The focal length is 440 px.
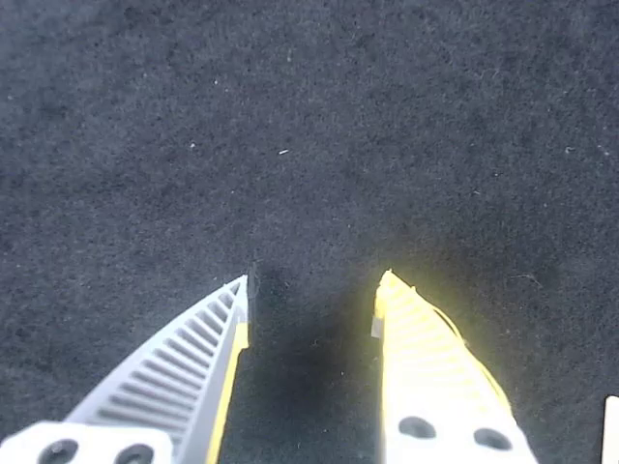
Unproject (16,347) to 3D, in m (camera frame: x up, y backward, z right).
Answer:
(-0.037, -0.133, -0.085)

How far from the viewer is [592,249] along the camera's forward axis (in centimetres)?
15.2

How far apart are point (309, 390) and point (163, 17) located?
122mm

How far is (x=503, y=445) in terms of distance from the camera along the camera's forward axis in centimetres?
7.1

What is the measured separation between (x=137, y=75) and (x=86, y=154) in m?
0.026

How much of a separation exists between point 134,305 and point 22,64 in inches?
2.93

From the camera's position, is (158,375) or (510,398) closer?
(158,375)

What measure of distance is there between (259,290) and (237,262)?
1.2 centimetres

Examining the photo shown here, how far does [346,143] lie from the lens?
0.133m

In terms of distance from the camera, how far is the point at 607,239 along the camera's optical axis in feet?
0.499

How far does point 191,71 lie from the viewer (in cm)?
12.5

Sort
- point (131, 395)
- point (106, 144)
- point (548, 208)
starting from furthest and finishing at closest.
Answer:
point (548, 208), point (106, 144), point (131, 395)

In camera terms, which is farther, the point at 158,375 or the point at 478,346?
the point at 478,346

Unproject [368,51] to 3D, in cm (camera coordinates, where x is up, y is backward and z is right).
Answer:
(5.1, -13.0, 2.1)

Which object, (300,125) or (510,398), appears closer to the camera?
(300,125)

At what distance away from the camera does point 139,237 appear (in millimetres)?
131

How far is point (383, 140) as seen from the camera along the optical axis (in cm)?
13.5

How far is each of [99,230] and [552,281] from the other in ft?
0.488

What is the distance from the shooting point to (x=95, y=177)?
5.00 inches

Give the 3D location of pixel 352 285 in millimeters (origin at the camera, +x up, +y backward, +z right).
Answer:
(-19, -143, 17)

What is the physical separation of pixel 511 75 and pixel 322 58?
2.34 inches

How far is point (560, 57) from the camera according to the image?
13.8cm

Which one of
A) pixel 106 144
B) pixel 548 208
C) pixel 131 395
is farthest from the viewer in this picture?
pixel 548 208
